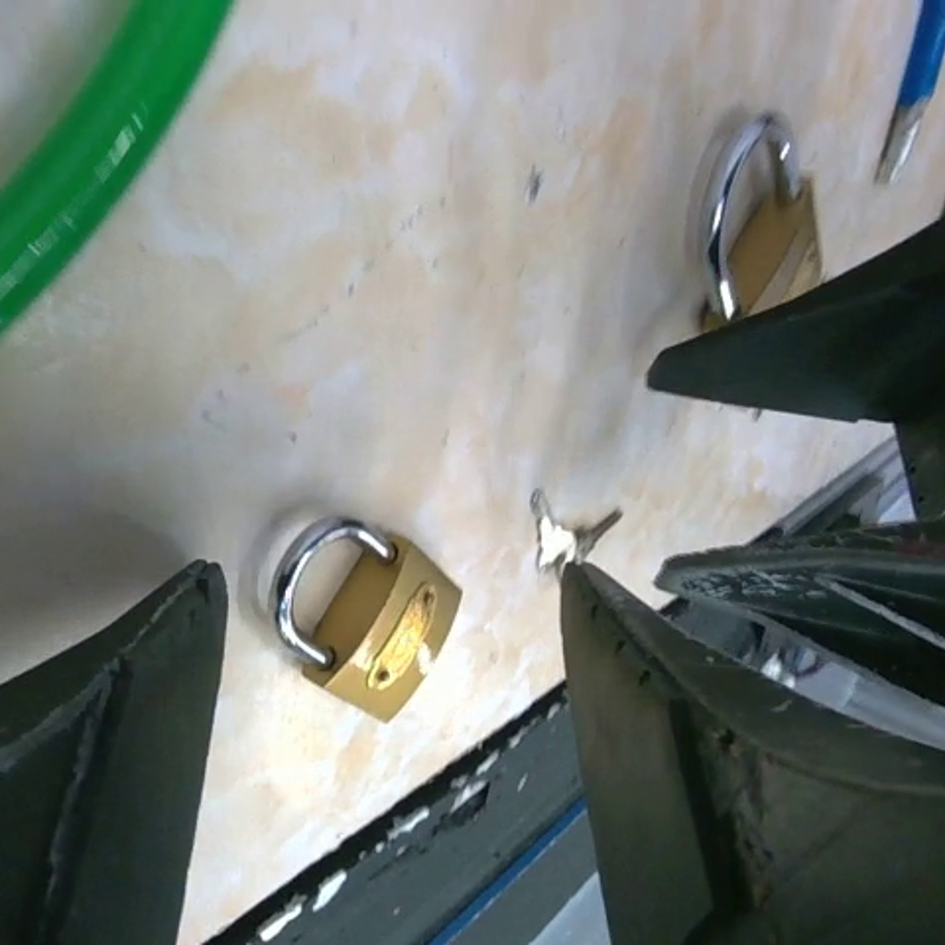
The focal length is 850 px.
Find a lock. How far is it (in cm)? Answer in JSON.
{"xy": [758, 274], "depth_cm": 28.0}
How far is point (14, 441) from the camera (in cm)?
12.2
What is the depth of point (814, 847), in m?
0.060
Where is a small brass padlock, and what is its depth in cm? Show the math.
Pixel: (371, 650)
Endpoints: (315, 680), (400, 541)
Apparent size = √((400 − 315)² + (680 − 541)²) = 163 px
Physical size ≈ 3.5 cm
Distance from the camera = focal length × physical size / apparent size = 850 × 3.5 / 163 = 18.3 cm
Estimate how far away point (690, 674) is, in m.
0.094
